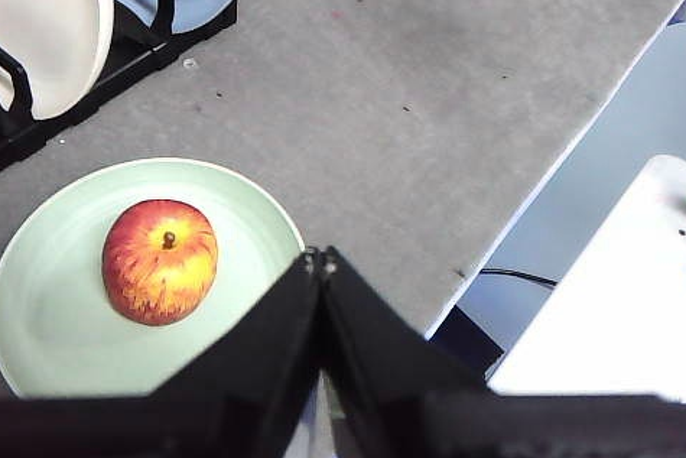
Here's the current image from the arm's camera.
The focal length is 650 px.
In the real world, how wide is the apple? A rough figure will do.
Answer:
0.07 metres.
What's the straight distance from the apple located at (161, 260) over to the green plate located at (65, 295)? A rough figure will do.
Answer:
0.09 metres.
